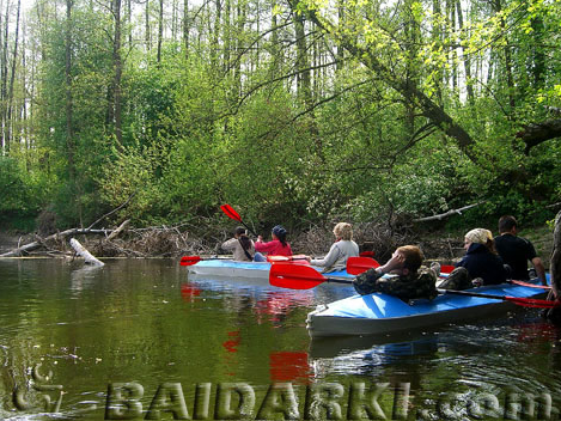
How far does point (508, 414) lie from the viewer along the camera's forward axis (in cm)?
420

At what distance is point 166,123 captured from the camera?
23.1 m

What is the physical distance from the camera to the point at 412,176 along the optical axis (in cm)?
1625

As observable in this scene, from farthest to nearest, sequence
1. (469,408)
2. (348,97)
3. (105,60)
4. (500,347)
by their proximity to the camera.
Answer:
(105,60) → (348,97) → (500,347) → (469,408)

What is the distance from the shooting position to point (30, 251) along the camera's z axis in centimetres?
2193

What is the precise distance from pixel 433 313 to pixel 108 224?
66.5ft

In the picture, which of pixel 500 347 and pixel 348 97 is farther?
pixel 348 97

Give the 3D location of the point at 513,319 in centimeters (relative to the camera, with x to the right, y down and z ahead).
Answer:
(305, 143, 802)

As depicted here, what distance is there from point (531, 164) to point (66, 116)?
21064 millimetres

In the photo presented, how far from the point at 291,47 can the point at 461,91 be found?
525cm

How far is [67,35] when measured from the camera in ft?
90.0

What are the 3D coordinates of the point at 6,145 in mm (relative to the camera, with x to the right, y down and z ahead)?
(-14319, -3413, 33345)

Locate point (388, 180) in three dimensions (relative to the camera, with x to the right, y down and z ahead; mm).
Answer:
(2809, -796, 16137)

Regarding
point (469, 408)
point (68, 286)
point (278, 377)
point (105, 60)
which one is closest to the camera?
point (469, 408)

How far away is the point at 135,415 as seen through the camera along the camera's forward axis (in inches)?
167

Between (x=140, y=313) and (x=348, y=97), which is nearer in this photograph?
(x=140, y=313)

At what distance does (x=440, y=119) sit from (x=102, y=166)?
636 inches

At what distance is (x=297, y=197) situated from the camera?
18.5 m

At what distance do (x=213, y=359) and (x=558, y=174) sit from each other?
35.7 feet

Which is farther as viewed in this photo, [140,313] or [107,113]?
[107,113]

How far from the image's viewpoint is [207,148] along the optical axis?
23786 millimetres

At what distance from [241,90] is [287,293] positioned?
7020 millimetres

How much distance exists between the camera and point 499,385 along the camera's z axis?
4.87 meters
